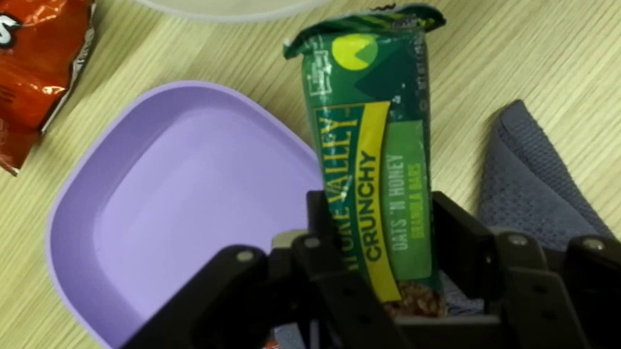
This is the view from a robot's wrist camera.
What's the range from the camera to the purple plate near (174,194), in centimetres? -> 30
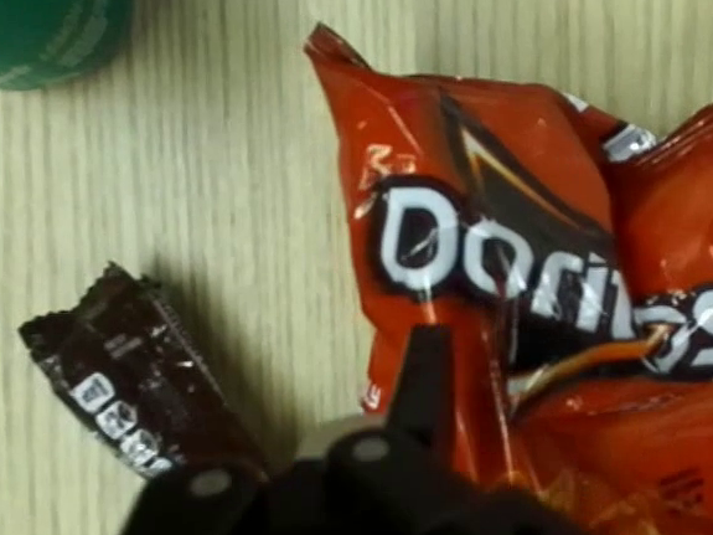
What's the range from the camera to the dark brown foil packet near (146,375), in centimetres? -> 24
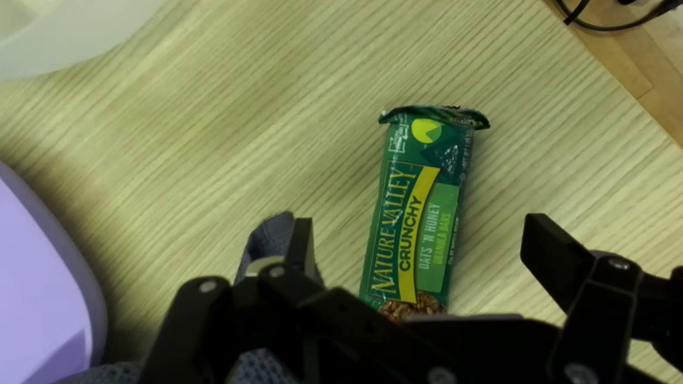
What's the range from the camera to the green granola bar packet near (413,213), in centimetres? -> 19
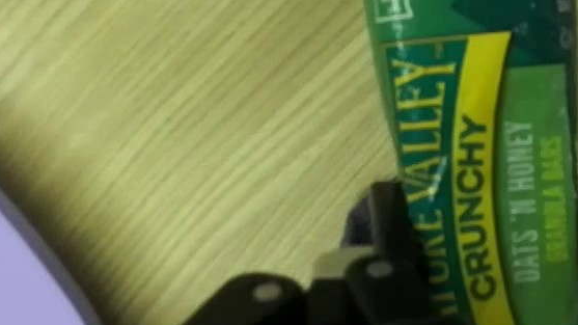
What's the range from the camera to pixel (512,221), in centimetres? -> 14
